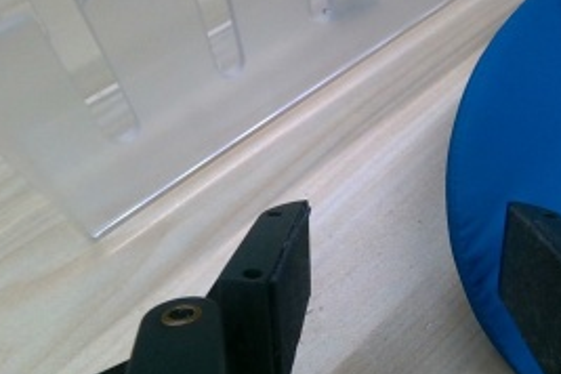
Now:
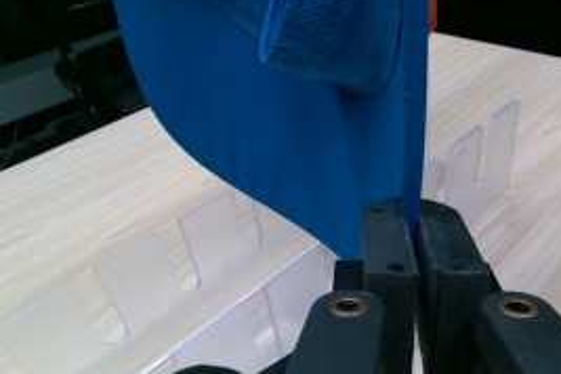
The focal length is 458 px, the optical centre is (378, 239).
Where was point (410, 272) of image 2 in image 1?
on the gripper
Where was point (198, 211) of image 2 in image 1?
out of view
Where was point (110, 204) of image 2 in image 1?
out of view
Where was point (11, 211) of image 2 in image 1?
out of view
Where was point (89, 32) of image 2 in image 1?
out of view
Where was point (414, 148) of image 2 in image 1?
moved
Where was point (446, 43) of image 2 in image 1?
out of view
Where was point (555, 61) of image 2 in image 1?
out of view
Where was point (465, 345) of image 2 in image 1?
on the gripper
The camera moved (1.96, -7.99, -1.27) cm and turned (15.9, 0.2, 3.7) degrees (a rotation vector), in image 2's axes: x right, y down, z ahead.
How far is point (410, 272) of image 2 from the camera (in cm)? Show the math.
Match in image 1: it moves with the camera, so can't triangulate
Depth ≈ 8.2 cm
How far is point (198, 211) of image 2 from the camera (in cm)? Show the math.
Match in image 1: out of view, so can't triangulate
Depth ≈ 21.1 cm
